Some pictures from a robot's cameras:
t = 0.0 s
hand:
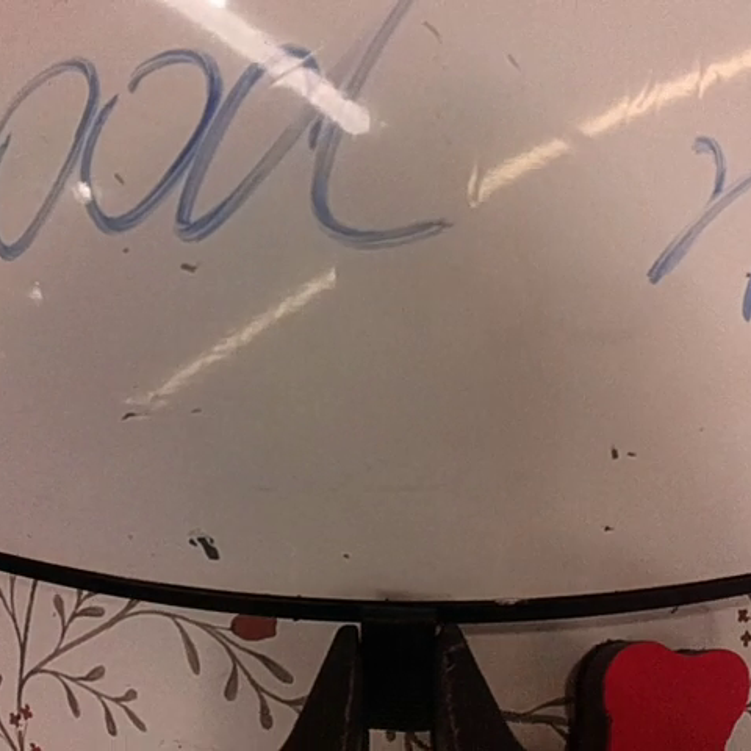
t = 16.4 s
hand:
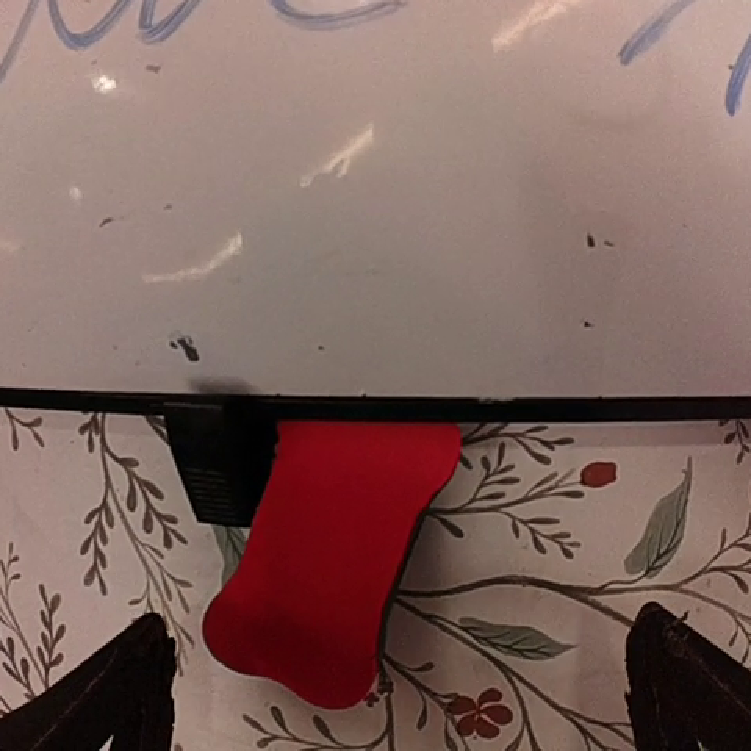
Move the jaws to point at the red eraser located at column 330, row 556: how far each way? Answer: 14 mm left / 12 mm up.
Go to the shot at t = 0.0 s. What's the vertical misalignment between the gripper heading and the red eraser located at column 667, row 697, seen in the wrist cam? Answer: 14 mm down.
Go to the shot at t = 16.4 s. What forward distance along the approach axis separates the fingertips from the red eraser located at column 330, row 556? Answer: About 13 mm.
